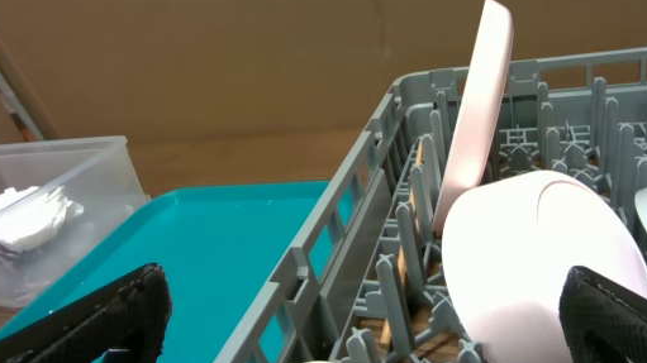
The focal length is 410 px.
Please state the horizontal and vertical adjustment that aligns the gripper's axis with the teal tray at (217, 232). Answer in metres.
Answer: 0.169 m left, then 0.220 m down
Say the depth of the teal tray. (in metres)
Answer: ~0.466 m
